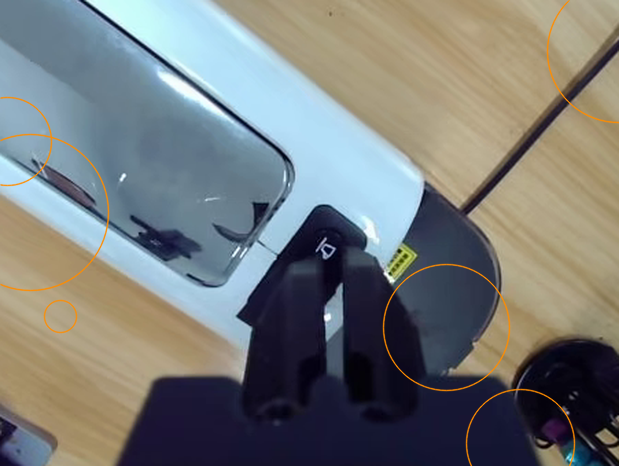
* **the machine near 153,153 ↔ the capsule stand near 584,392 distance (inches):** 16
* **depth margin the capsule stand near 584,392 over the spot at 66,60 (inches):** 9
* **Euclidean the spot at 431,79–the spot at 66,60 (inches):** 11
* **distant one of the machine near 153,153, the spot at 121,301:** spot at 121,301
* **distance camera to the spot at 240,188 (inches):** 5
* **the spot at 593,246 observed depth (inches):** 14
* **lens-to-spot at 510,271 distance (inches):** 14
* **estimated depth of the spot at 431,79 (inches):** 13
